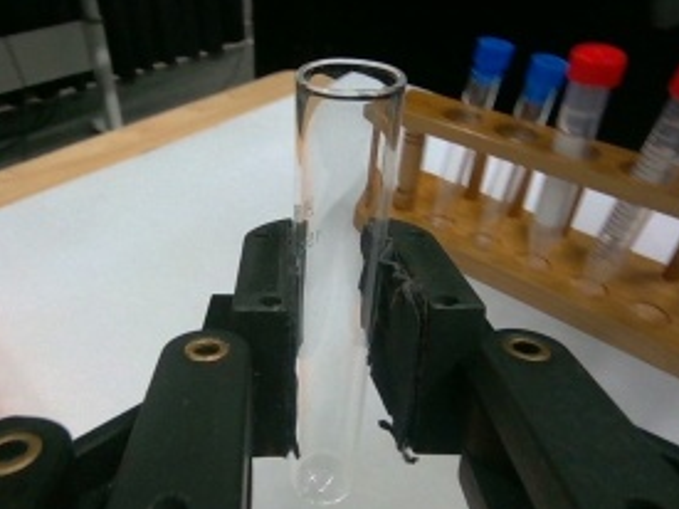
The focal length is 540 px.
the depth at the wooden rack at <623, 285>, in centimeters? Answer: 30.5 cm
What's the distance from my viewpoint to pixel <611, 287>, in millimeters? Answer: 302 mm
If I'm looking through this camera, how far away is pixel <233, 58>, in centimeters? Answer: 243.3 cm
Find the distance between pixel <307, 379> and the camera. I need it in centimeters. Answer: 8.9 cm
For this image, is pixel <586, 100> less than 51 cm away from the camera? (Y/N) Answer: Y
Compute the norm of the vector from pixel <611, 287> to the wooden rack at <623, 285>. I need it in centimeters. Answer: 0.9 cm
